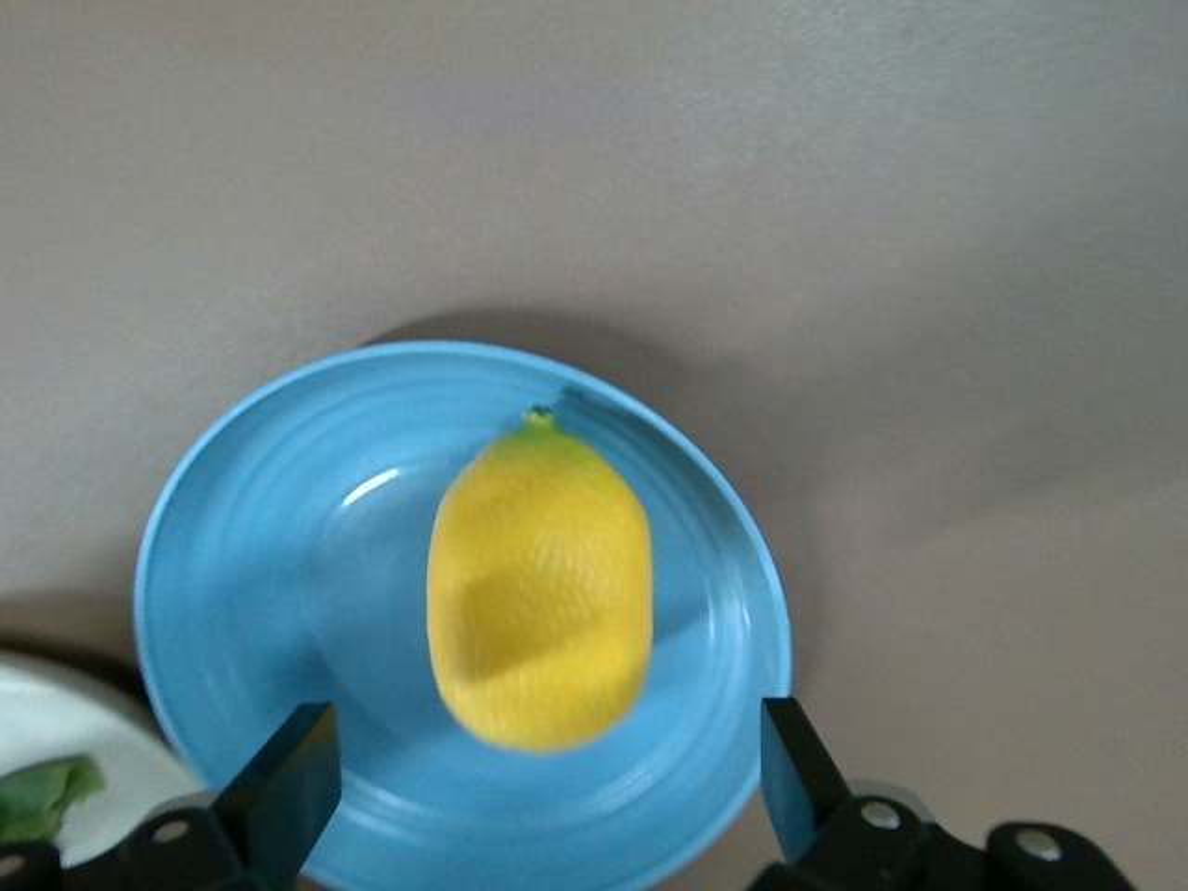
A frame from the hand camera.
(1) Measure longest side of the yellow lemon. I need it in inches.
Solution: 4 inches
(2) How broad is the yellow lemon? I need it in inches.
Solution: 2 inches
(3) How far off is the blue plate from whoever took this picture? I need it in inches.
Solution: 9 inches
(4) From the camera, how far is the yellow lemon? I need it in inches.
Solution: 7 inches
